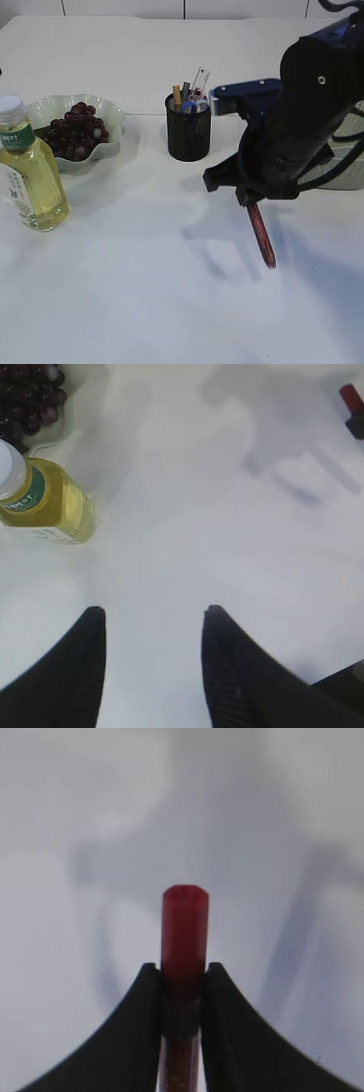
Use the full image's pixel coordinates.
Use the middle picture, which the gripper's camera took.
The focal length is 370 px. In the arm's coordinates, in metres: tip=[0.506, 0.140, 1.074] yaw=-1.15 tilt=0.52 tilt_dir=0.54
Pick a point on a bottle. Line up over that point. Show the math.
Bottle: at (44, 501)
Spot straight below the gripper: (168, 600)
Offset right in the image ≈ -0.100 m
Offset up in the image ≈ 0.083 m
Image right, in the arm's axes = (cos(yaw), sin(yaw)) = (cos(-1.15), sin(-1.15)) = (0.408, -0.913)
Image up, in the arm's axes = (-sin(yaw), cos(yaw)) = (0.913, 0.408)
Move = offset right × image right + offset up × image up = -0.100 × (0.408, -0.913) + 0.083 × (0.913, 0.408) = (0.035, 0.125) m
Goal = tip + move = (0.506, 0.140) + (0.035, 0.125) = (0.541, 0.265) m
Length of the move = √(0.035² + 0.125²) = 0.130 m
Already lined up (within 0.02 m)? 0.130 ≥ 0.02, so no
